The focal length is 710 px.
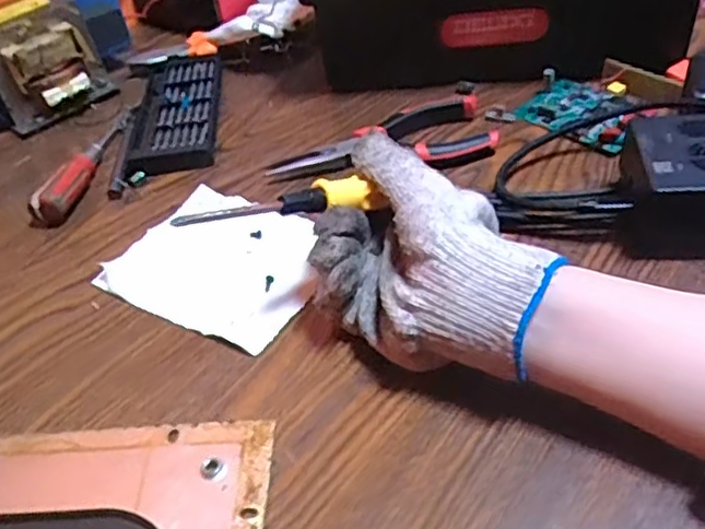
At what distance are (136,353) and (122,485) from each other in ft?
0.285

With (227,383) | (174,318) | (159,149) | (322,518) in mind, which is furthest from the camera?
(159,149)

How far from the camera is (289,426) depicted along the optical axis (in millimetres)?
343

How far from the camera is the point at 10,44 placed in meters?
0.550

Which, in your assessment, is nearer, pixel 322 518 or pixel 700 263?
pixel 322 518

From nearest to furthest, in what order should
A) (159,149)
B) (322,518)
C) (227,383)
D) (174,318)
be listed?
(322,518) < (227,383) < (174,318) < (159,149)

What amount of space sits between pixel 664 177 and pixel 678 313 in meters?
0.105

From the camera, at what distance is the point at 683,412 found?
0.281 metres

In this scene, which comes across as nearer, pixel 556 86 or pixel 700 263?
pixel 700 263

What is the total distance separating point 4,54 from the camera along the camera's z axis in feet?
1.801

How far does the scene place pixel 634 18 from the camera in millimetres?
500

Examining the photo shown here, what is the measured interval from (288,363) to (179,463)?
75mm

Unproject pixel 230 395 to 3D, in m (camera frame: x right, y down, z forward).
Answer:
(-0.062, 0.066, 0.360)

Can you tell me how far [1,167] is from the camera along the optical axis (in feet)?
1.796

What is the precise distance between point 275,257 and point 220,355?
76 millimetres

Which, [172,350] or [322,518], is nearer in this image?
[322,518]

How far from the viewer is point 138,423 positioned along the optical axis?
35.3 cm

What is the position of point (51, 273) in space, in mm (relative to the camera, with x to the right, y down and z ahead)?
(-191, 6, 448)

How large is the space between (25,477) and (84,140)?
336mm

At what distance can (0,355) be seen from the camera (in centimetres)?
39.8

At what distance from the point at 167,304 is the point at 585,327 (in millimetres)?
239

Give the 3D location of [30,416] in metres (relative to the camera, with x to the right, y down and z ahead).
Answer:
(-0.165, 0.078, 0.361)

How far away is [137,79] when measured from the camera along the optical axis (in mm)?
612
